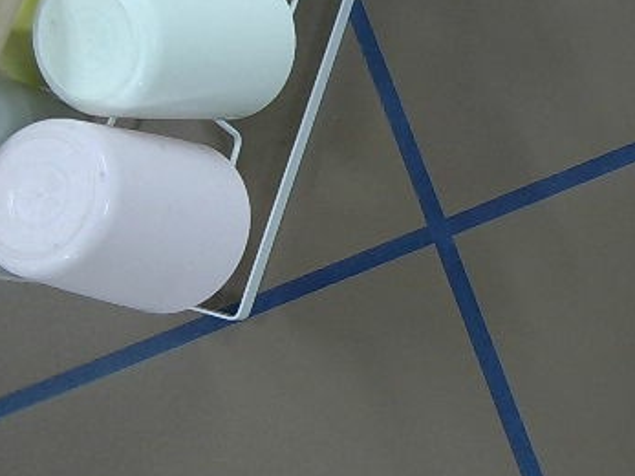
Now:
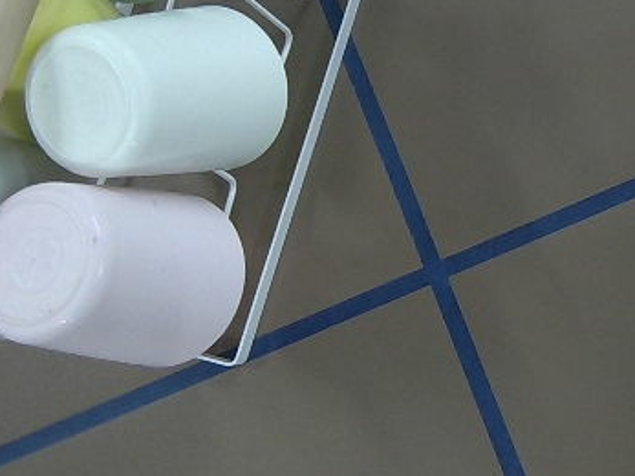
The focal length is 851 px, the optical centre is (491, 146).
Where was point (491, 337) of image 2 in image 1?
[494, 296]
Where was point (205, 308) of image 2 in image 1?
[209, 251]
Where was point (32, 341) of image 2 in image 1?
[36, 276]
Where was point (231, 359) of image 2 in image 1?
[233, 314]
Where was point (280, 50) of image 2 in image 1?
[289, 2]
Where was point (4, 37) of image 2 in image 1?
out of view
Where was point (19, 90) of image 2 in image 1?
[25, 29]
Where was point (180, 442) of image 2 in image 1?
[181, 395]
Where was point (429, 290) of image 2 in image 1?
[432, 247]
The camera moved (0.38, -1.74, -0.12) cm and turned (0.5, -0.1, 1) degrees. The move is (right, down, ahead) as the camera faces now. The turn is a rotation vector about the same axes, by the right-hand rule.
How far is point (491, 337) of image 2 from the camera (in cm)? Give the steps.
Same point in image 1: (494, 296)
Lens distortion: small
With the camera's turn undone = (494, 296) rotated by (-0.5, 0.1, -1) degrees = (498, 304)
Disparity in y = 304 - 337 = -33 px
Pixels from centre = 304 - 146 = 158 px
Depth = (focal length · move down - pixels from centre · move ahead) / disparity = (851 · (-1.74) - 158 · (-0.12)) / (-33) = (-1480.74 - (-18.96)) / (-33) = -1461.78 / (-33) = 44.3 cm
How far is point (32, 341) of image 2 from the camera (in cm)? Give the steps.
Same point in image 1: (36, 276)
Lens distortion: small
With the camera's turn undone = (36, 276) rotated by (-0.5, 0.1, -1) degrees = (40, 291)
Disparity in y = 291 - 341 = -50 px
Pixels from centre = 291 - 146 = 145 px
Depth = (focal length · move down - pixels from centre · move ahead) / disparity = (851 · (-1.74) - 145 · (-0.12)) / (-50) = (-1480.74 - (-17.4)) / (-50) = -1463.34 / (-50) = 29.3 cm
